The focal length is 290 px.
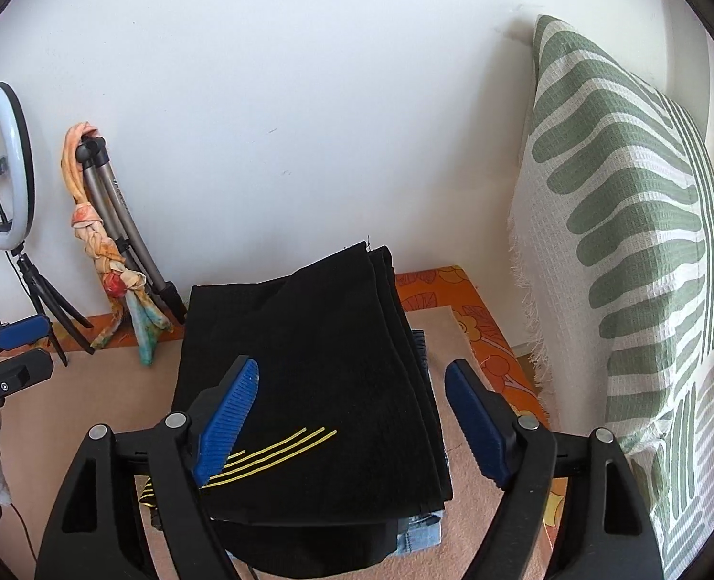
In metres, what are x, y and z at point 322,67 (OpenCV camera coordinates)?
(-0.036, -0.240, 0.249)

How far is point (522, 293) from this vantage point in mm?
326

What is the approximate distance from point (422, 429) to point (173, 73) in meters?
0.408

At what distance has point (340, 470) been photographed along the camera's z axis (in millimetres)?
148

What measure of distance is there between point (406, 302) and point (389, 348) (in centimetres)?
24.1

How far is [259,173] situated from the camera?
319 mm

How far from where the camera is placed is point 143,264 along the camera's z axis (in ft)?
1.042

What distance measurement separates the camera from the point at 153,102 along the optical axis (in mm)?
227

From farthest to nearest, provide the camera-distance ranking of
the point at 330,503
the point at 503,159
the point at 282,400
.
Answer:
the point at 503,159 → the point at 282,400 → the point at 330,503

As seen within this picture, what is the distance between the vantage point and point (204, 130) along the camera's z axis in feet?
0.882

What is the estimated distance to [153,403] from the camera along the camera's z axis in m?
0.281

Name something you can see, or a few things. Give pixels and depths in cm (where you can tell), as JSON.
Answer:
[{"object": "black pants", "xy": [314, 360], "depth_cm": 21.0}, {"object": "beige mat", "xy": [109, 394], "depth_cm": 28.1}, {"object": "green-and-white patterned cushion", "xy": [625, 279]}, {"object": "folded tripod", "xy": [123, 236], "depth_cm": 28.4}, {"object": "orange scarf", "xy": [97, 241]}]

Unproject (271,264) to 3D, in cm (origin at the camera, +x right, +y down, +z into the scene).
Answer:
(-12.1, -3.6, 40.4)

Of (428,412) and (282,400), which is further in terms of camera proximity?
(282,400)

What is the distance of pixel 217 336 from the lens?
26.7 centimetres

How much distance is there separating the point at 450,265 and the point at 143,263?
0.457 metres

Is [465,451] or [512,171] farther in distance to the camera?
[512,171]

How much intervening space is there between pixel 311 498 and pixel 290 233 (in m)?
0.315
